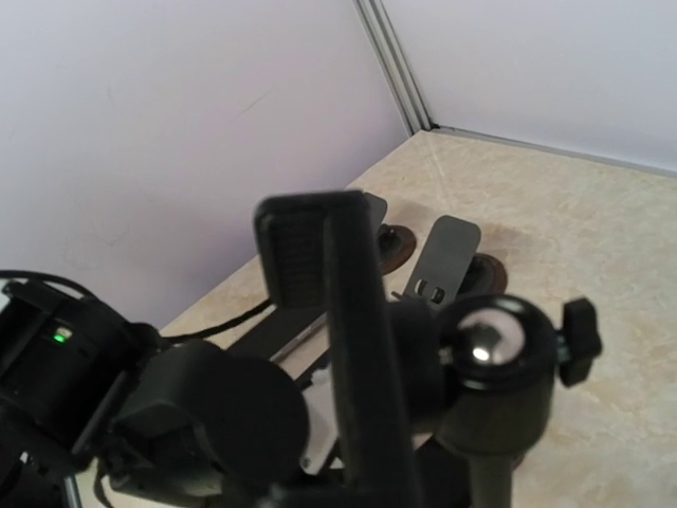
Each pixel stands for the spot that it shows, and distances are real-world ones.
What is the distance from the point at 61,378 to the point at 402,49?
75.9 centimetres

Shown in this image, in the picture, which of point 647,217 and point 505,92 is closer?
point 647,217

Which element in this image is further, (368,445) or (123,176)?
(123,176)

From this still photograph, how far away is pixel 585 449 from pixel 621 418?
0.036 meters

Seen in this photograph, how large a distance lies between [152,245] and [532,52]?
1.886 feet

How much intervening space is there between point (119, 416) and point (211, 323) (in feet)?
1.558

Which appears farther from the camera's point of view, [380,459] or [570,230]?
[570,230]

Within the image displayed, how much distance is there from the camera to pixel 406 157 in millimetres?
827

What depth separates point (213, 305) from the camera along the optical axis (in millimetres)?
732

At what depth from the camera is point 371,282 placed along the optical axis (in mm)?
90

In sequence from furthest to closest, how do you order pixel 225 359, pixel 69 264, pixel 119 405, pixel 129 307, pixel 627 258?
pixel 129 307, pixel 69 264, pixel 627 258, pixel 119 405, pixel 225 359

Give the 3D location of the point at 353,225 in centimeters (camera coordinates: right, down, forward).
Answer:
(0.4, -0.5, 10.1)

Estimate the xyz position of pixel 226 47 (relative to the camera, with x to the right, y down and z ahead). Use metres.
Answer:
(-0.150, -0.292, 0.725)

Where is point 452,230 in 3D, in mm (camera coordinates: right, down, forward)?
(117, -24, 526)

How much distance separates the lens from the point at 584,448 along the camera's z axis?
1.174 ft

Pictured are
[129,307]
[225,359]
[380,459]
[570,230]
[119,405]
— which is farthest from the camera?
[129,307]

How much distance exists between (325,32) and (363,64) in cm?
8.6

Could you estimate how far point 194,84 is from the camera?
716 millimetres

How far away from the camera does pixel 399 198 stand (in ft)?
2.429

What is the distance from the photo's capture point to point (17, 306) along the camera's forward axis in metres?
0.253

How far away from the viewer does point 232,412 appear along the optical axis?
21.5 centimetres

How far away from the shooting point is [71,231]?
686 millimetres

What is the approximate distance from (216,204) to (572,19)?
0.537 m
